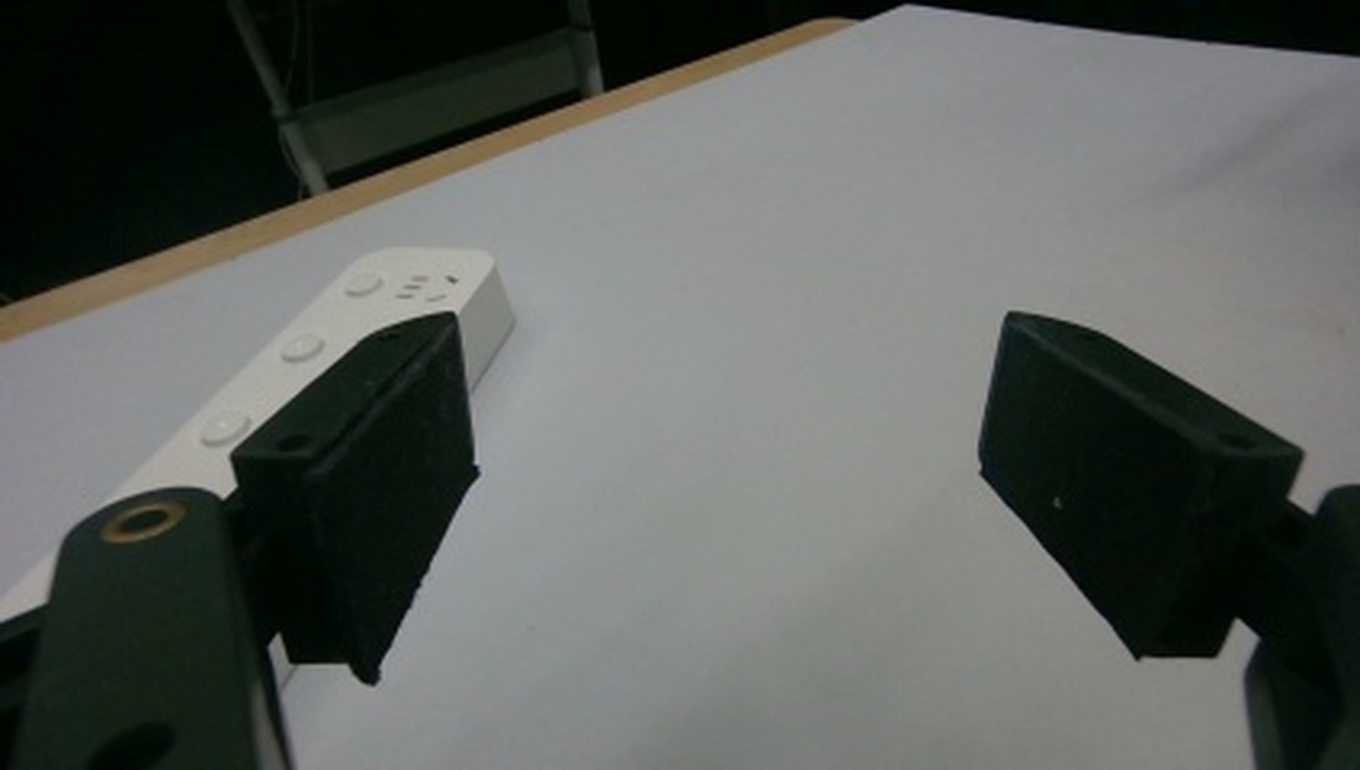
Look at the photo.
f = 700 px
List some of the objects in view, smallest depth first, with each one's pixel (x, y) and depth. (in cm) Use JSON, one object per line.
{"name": "white power strip", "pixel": [396, 283], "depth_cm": 28.4}
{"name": "grey metal frame", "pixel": [322, 139], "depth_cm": 162.1}

